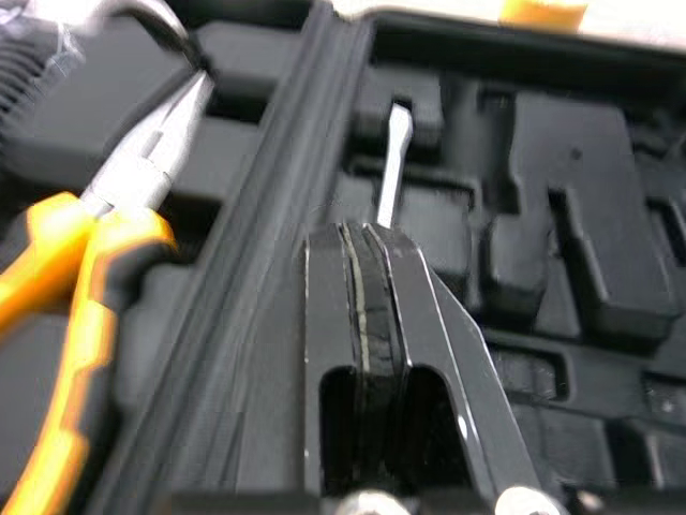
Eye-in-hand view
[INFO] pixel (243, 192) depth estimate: 119 millimeters
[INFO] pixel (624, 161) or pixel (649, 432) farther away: Pixel (624, 161)
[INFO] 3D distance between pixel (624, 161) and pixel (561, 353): 79 millimeters
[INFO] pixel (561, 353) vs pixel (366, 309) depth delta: 47 millimeters
